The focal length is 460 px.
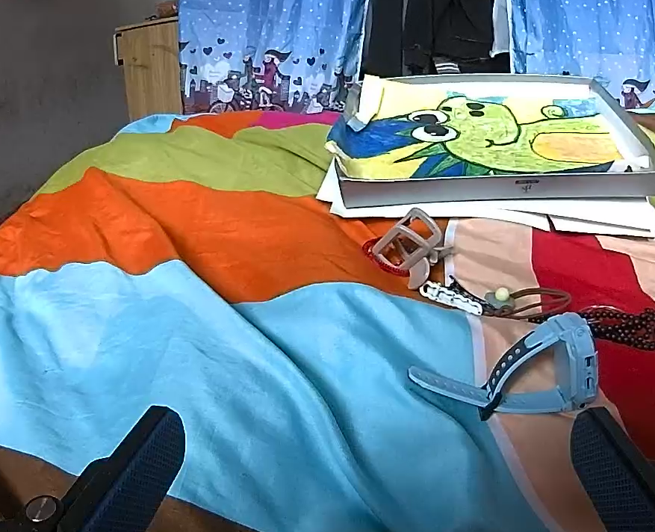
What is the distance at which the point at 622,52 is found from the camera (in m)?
0.962

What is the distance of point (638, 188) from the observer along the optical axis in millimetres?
385

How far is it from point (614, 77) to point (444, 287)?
1087 millimetres

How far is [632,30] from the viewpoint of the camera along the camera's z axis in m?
0.919

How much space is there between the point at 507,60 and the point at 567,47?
233 mm

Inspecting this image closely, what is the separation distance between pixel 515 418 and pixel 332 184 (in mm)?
318

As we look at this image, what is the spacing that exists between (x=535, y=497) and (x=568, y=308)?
199 mm

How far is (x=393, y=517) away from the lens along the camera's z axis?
0.188 metres

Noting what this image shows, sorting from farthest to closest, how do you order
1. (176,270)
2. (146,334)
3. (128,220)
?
(128,220)
(176,270)
(146,334)

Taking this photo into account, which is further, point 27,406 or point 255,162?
point 255,162

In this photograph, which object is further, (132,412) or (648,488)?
(132,412)

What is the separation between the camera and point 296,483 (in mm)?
204

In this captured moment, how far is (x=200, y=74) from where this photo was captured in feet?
4.277

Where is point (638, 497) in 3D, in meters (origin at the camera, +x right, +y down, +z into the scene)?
(0.057, 0.044, 0.063)

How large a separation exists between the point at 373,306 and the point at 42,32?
7.662 ft

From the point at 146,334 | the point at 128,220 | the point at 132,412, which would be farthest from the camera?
the point at 128,220

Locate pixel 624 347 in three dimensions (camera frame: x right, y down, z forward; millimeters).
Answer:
(213, 58, 277)

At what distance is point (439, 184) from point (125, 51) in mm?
1614

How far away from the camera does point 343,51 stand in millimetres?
1163

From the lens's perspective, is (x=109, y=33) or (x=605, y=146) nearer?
(x=605, y=146)

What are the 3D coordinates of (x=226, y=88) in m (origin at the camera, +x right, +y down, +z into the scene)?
(-0.323, -0.552, 1.338)

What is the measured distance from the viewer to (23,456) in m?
0.204

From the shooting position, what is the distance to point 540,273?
376 millimetres
